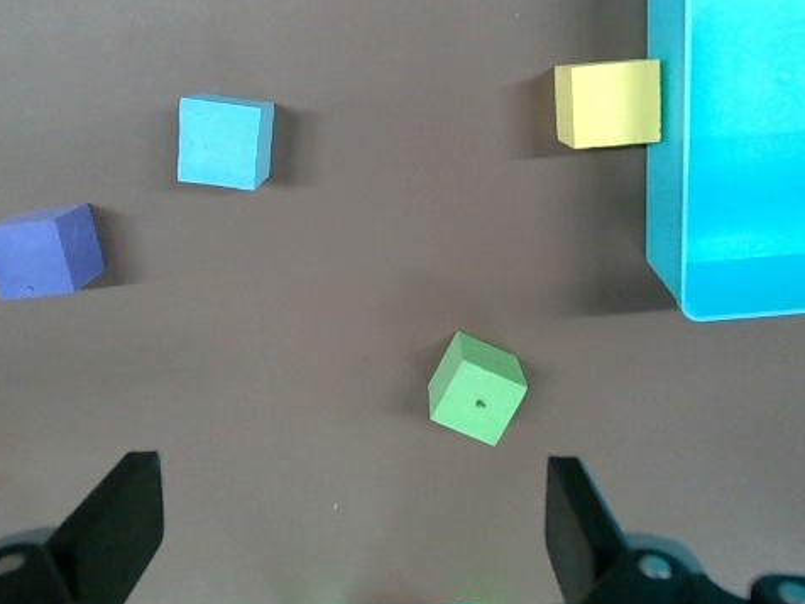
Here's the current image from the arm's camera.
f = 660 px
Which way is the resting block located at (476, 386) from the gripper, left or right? right
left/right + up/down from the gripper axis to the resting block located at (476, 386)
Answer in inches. right: 2.9 inches, then down: 4.3 inches
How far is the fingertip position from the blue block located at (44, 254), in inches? 17.2 inches
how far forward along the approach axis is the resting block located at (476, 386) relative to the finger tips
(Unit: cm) 36.0 centimeters
